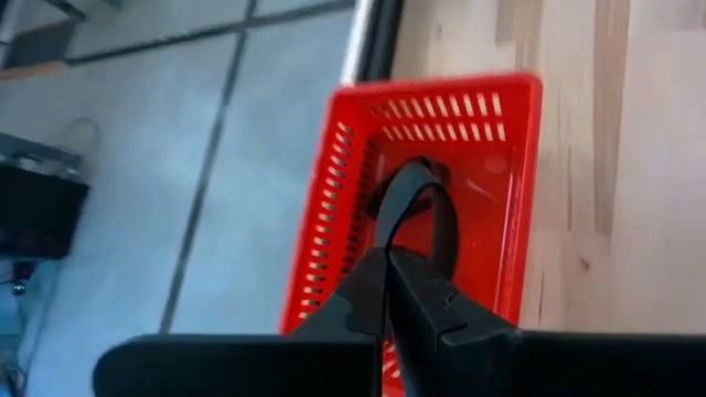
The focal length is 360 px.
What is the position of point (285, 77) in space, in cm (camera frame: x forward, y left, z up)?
(156.1, 30.7, 54.2)

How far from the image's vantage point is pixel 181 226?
166.3cm

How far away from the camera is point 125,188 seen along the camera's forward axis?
1974 millimetres

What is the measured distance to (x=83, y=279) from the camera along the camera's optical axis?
1956 millimetres

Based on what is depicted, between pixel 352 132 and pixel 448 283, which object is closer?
pixel 448 283

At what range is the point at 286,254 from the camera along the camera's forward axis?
132.8 cm

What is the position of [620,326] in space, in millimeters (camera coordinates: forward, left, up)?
(165, -123, -58)

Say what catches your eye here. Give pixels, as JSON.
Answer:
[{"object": "black band", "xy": [417, 204]}, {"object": "red basket", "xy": [519, 143]}]

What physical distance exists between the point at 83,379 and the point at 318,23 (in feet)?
6.702

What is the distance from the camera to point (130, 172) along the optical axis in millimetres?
1987

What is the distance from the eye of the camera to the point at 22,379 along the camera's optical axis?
6.577 ft

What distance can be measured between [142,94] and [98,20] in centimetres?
115.6

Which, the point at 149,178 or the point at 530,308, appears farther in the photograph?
the point at 149,178

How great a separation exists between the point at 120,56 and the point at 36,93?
3.888ft

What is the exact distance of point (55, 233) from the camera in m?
2.059

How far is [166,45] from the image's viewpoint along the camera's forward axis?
2.136 meters

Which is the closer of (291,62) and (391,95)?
(391,95)
